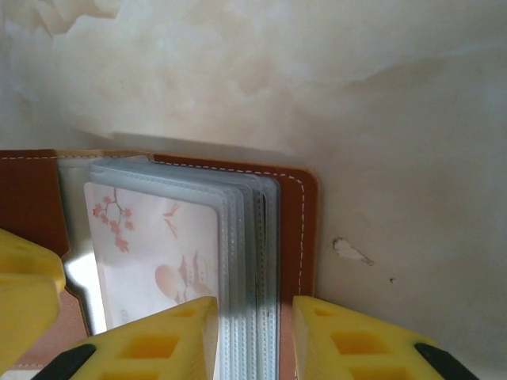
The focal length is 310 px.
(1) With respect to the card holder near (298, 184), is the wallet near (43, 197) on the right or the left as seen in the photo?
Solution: left
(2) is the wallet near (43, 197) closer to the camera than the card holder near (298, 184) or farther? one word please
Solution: farther
